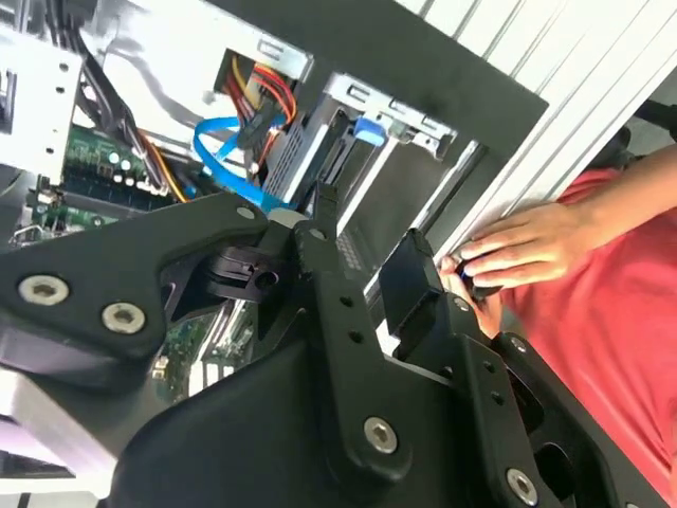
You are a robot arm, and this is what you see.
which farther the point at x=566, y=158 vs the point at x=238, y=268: The point at x=566, y=158
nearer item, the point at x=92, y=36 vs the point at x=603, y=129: The point at x=92, y=36
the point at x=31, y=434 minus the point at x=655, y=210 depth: -0.472m
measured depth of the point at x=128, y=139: 0.283m
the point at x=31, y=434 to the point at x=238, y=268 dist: 0.053m
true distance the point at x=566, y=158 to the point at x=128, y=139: 0.473m
